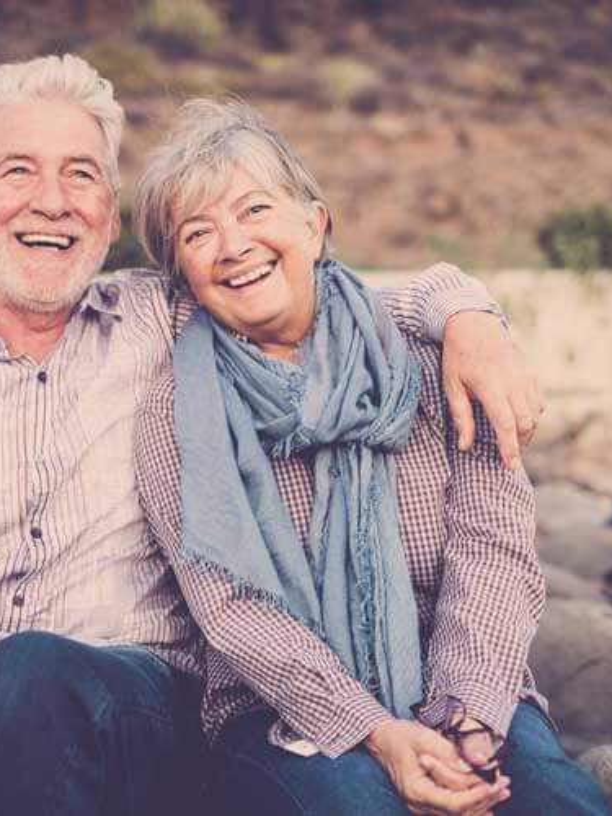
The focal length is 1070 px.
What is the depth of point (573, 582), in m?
5.297
